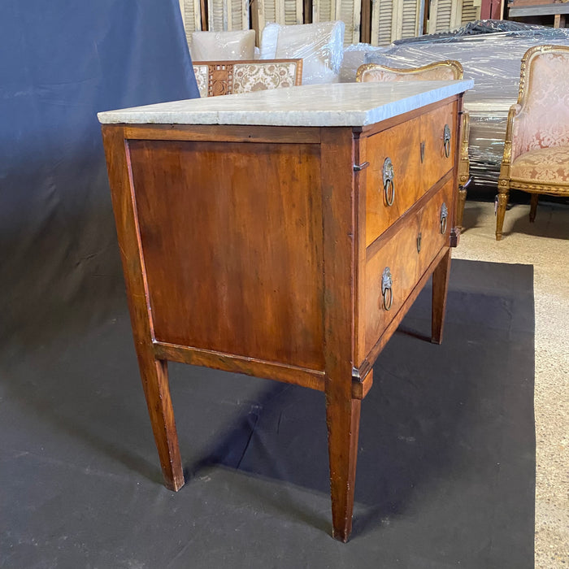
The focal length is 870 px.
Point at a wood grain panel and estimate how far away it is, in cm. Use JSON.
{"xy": [233, 246], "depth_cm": 201.7}
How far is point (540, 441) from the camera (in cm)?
254.0
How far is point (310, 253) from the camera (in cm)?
193.0
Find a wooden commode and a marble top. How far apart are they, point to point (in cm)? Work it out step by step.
Wooden commode: pixel (284, 241), depth ≈ 195.2 cm
Marble top: pixel (296, 106), depth ≈ 190.0 cm
Difference across the image ≈ 29.4 cm
Depth difference = 195.2 - 190.0 = 5.2 cm
Total distance = sqrt(difference across the image^2 + depth difference^2) = sqrt(29.4^2 + 5.2^2) = 29.9 cm
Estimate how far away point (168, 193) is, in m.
2.04
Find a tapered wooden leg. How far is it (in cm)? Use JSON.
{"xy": [141, 310], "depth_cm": 219.0}
